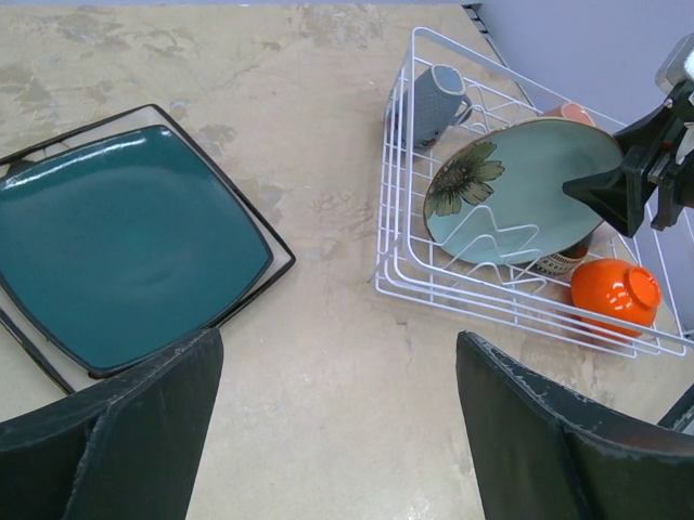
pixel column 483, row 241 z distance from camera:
0.515 m
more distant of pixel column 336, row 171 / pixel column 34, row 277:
pixel column 336, row 171
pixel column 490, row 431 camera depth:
0.107 m
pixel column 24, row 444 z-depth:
0.065 m
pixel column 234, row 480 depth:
0.366 m
